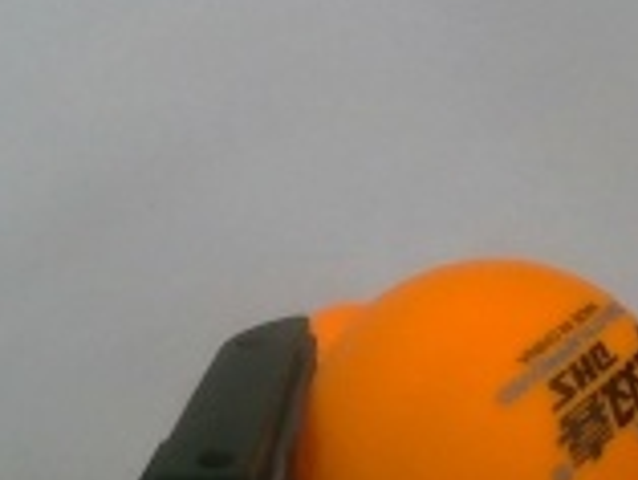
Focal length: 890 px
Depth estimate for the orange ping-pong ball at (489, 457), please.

It's about 6.3 cm away.

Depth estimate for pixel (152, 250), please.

It's about 24.2 cm away.

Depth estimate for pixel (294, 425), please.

It's about 8.2 cm away.

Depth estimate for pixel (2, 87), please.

It's about 27.6 cm away.

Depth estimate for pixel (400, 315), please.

It's about 7.3 cm away.

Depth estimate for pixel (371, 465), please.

It's about 6.7 cm away.

